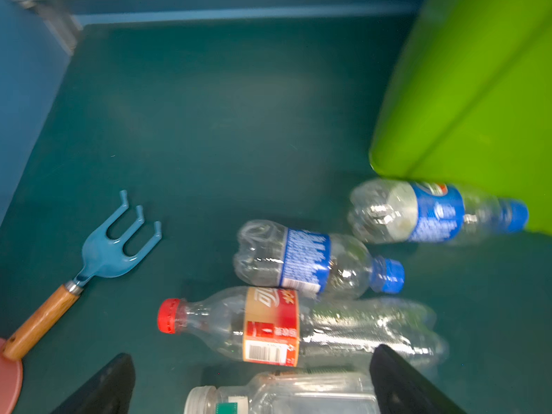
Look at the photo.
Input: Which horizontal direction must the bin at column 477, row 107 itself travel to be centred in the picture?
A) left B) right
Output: A
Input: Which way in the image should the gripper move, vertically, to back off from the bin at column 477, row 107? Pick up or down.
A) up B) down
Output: B
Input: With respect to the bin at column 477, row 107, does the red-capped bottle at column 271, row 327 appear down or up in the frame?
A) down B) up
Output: A
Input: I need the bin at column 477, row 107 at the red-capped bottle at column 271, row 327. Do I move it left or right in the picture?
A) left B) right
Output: A
